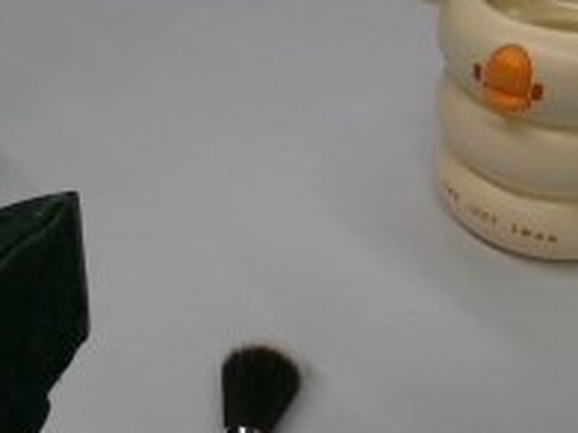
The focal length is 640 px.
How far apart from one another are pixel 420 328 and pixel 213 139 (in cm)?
16.3

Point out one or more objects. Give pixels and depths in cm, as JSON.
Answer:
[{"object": "cup", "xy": [576, 98], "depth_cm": 20.2}]

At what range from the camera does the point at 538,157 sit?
0.22m

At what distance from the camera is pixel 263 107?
36.8 centimetres

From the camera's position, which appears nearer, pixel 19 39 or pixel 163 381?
pixel 163 381

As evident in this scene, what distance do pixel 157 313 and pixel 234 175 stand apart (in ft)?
0.29

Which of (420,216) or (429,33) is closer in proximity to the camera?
(420,216)

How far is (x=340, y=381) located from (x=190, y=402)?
5.3 centimetres

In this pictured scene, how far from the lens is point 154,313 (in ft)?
0.86

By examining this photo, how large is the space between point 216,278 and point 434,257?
0.299ft

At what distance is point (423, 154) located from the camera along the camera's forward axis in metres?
0.32

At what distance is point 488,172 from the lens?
0.789 ft

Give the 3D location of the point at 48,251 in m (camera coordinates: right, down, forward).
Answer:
(-0.026, 0.004, 0.071)

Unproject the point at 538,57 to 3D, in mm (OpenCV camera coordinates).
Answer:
(81, -52, 200)

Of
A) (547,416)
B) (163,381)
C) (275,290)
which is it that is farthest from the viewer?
(275,290)

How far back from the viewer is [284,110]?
0.36 meters

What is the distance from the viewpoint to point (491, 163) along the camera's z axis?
0.773 feet

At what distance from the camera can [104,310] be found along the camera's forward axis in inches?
10.51
